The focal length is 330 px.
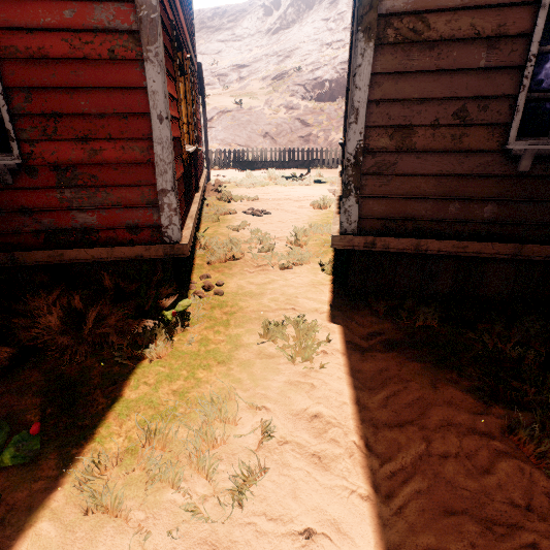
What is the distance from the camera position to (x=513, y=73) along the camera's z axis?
2717 millimetres

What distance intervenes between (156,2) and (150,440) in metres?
3.30

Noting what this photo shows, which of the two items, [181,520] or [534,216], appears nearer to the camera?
[181,520]

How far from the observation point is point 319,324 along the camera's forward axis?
3.11m

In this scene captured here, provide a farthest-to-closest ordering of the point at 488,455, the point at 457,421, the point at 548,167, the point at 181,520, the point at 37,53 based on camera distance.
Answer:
1. the point at 548,167
2. the point at 37,53
3. the point at 457,421
4. the point at 488,455
5. the point at 181,520

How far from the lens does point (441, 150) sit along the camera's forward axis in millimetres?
3010

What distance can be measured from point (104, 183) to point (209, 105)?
22.4 m

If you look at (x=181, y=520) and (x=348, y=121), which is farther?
(x=348, y=121)

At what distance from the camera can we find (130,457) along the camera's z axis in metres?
1.92

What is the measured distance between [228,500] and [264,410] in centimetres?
63

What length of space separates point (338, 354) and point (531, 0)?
3118mm

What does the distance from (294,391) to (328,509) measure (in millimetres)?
805

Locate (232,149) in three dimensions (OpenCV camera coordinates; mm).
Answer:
(-2527, -7452, 19105)

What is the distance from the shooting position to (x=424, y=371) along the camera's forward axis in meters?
2.64

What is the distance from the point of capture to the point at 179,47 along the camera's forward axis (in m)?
4.75

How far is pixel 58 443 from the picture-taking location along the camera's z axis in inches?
78.3

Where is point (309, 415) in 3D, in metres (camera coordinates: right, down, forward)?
(0.22, 0.93, 2.24)

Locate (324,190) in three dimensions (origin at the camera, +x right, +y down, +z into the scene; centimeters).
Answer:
(161, -281, 1086)

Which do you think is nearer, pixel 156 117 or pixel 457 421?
pixel 457 421

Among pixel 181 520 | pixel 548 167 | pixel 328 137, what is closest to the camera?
pixel 181 520

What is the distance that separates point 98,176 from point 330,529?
3.26 metres

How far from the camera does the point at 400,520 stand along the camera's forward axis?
65.6 inches

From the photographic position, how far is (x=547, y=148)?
9.17ft
